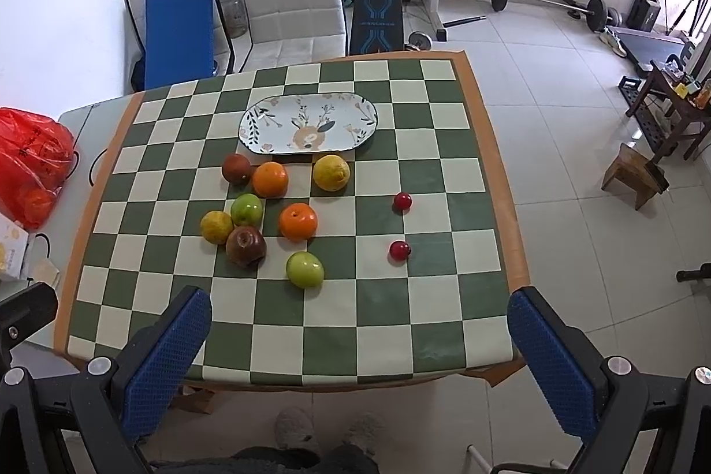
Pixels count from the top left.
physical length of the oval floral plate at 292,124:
11 in
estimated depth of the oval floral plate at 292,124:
28 in
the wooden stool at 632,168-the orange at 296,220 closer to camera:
the orange
